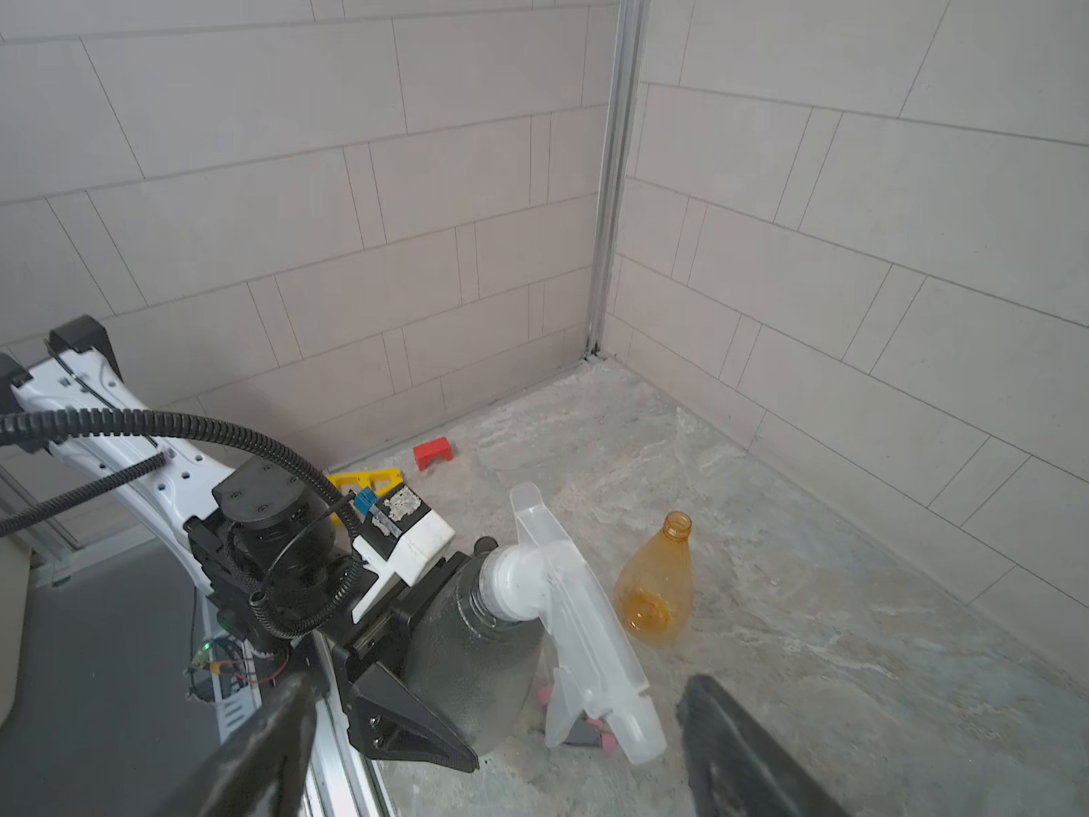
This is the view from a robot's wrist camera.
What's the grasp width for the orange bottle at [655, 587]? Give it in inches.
3.5
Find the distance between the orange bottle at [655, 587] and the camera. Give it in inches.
20.7
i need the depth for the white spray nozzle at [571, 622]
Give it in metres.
0.180
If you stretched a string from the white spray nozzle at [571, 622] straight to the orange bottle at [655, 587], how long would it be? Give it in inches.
15.4
